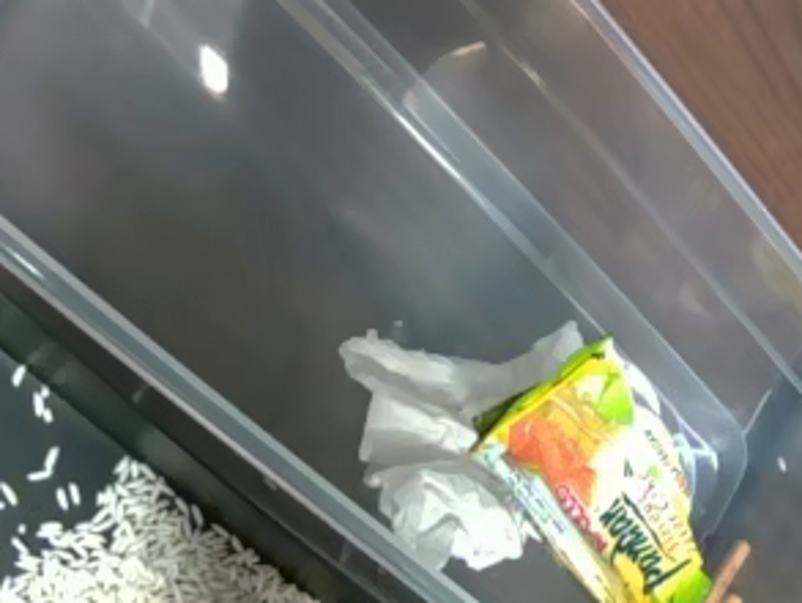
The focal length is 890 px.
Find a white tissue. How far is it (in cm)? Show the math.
Position in the image: (455, 522)
Opposite edges: (461, 359), (470, 562)
Size in the image = √((470 − 461)² + (562 − 359)²) = 203 px
Physical size ≈ 6.3 cm
Distance from the camera = focal length × physical size ÷ size in the image = 890 × 6.3 ÷ 203 = 27.6 cm
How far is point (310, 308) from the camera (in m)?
0.284
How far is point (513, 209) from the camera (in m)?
0.313
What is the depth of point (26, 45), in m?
0.247
